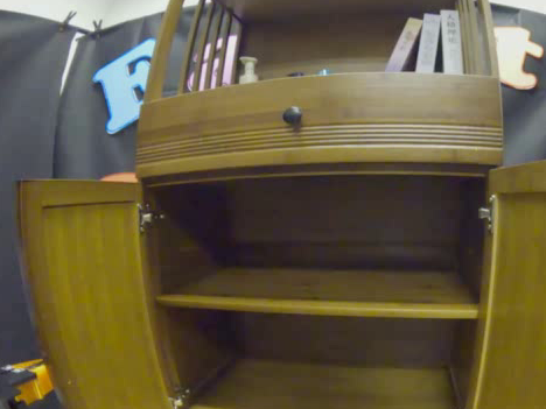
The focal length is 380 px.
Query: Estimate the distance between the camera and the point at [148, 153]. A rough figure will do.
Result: 59cm
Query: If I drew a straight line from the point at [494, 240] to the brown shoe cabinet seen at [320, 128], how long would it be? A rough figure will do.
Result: 29cm
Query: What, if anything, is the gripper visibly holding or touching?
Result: Nothing visible
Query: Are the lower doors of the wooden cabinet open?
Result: Yes, the lower doors are open.
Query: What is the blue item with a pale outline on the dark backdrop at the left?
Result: A decorative letter F
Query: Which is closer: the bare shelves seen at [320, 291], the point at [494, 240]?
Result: the point at [494, 240]
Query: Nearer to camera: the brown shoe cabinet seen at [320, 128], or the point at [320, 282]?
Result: the brown shoe cabinet seen at [320, 128]
